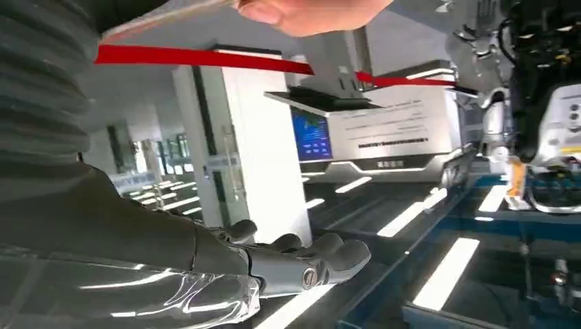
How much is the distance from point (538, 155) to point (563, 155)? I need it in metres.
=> 0.10 meters
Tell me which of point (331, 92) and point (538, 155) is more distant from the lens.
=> point (538, 155)
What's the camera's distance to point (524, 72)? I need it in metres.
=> 1.50 meters
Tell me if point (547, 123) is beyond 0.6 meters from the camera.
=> yes
